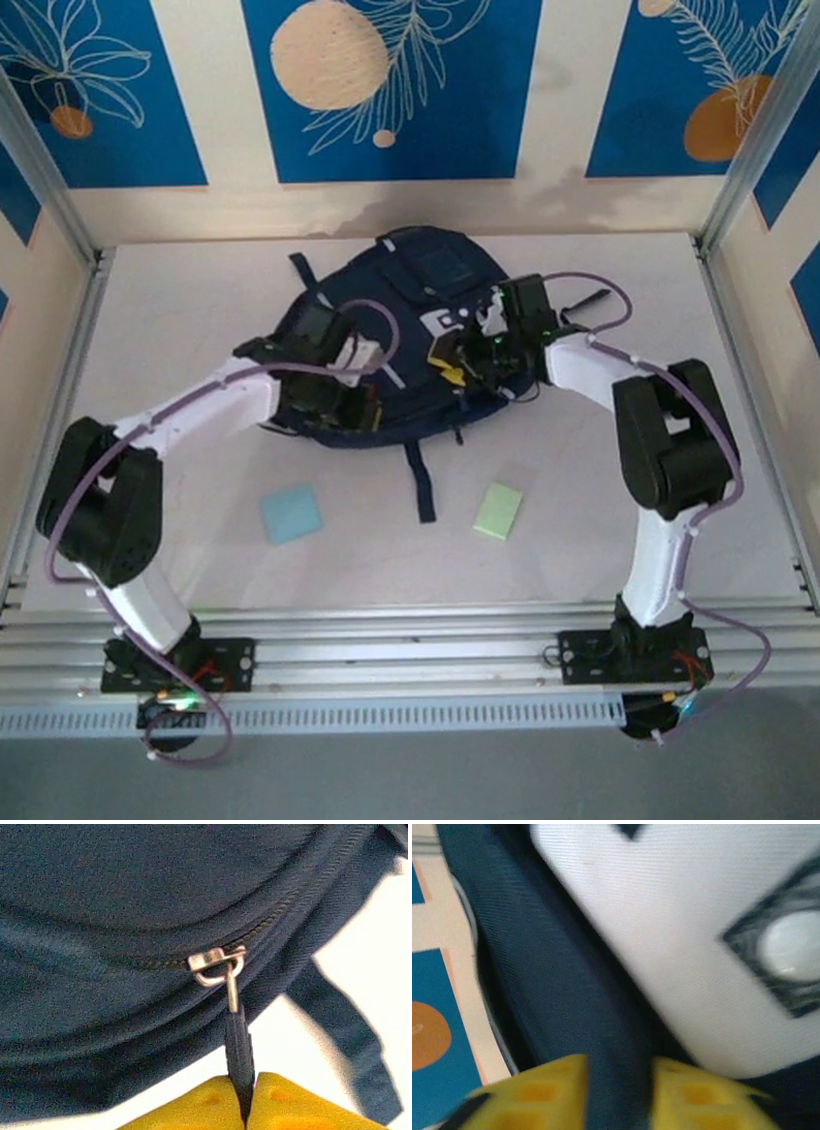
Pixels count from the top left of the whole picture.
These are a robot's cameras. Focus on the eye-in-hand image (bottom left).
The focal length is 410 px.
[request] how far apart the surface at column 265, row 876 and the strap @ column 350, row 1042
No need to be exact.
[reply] about 4 in
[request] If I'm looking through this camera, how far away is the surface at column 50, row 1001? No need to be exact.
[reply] about 6 in
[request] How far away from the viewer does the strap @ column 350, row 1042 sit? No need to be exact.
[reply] about 8 in
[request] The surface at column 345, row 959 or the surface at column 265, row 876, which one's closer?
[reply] the surface at column 265, row 876
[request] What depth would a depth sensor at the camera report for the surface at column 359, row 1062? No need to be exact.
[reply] about 8 in
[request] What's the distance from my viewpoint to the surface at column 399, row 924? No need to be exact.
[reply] about 8 in
